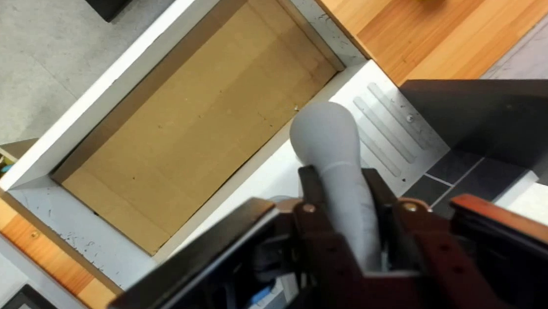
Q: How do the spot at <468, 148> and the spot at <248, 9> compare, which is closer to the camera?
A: the spot at <468, 148>
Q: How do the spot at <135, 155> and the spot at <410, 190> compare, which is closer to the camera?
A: the spot at <410, 190>
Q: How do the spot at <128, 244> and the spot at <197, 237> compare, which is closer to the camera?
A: the spot at <197, 237>
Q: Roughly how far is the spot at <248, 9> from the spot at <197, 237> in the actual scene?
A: 0.342 m
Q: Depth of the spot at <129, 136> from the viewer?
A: 0.411 m
